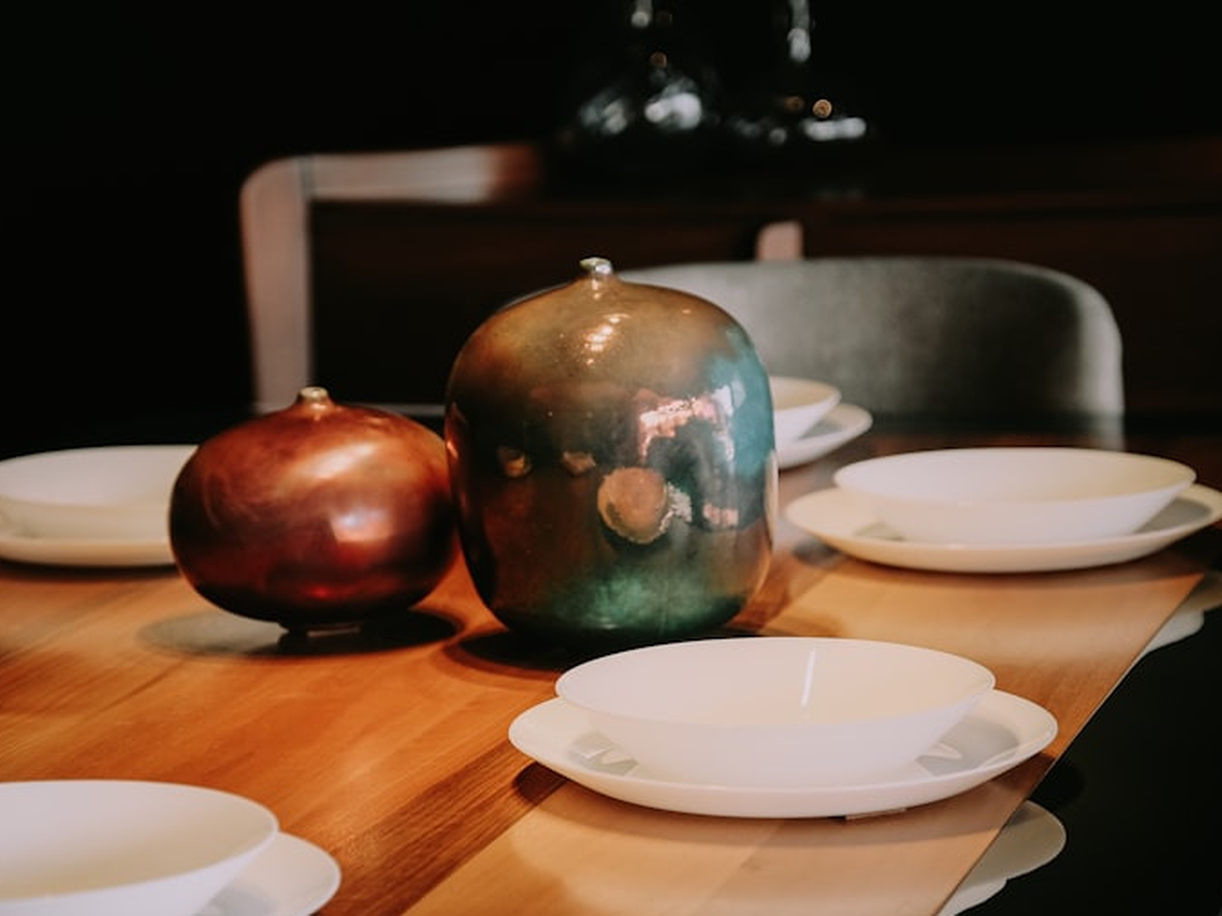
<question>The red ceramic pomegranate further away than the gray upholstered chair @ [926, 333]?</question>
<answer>no</answer>
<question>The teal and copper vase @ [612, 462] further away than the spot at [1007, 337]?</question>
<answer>no</answer>
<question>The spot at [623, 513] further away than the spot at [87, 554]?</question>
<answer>no</answer>
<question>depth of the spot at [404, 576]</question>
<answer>roughly 1.84 m</answer>
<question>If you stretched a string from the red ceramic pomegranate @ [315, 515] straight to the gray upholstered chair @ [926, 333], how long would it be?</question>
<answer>roughly 1.03 m</answer>
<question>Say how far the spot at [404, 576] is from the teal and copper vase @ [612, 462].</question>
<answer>roughly 0.16 m</answer>
